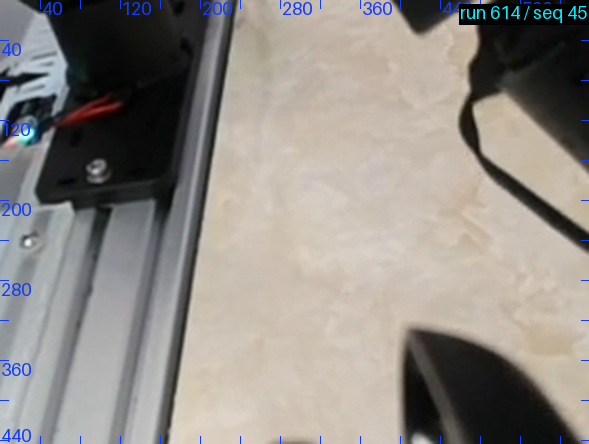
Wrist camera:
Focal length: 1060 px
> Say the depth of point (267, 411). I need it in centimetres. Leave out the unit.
38.5
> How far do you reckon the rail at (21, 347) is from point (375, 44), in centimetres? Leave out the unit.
23.8
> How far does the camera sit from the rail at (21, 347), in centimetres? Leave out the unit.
43.6
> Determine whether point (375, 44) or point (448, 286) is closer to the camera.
point (448, 286)
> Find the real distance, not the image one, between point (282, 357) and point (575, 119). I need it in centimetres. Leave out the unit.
19.1
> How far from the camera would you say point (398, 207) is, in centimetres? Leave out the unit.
44.9
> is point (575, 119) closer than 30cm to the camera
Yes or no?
Yes
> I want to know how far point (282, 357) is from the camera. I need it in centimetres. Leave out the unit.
40.3
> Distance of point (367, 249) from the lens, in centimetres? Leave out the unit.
43.5
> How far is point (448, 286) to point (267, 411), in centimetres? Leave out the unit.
8.5
